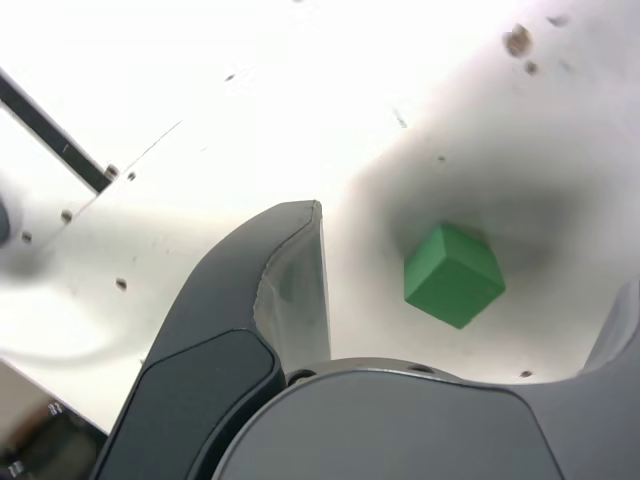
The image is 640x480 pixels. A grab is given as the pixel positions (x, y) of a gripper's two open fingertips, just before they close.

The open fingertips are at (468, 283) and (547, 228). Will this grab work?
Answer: No

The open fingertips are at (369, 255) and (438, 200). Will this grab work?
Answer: No

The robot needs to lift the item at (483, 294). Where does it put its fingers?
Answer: [[387, 257], [512, 273]]

